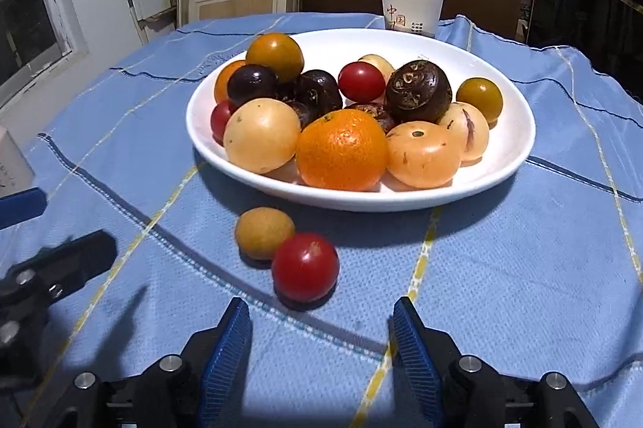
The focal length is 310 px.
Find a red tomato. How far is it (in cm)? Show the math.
Location: (304, 266)
Endpoints: (305, 233), (305, 304)
Size in the image = 304 - 233 = 71 px
True size ~ 3.0 cm
Distance = focal length * true size / size in the image = 310 * 3.0 / 71 = 13.1 cm
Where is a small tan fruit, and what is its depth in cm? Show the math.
Location: (264, 232)
Endpoints: (242, 254), (280, 210)
Size in the image = sqrt((280 - 242)**2 + (254 - 210)**2) = 58 px
True size ~ 2.8 cm
Distance = focal length * true size / size in the image = 310 * 2.8 / 58 = 15.0 cm
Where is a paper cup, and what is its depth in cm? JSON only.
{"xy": [410, 9], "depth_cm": 25.0}
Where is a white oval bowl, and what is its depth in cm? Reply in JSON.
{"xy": [512, 143], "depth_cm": 16.8}
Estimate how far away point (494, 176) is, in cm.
13.2
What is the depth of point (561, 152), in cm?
19.8
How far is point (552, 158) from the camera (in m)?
0.193
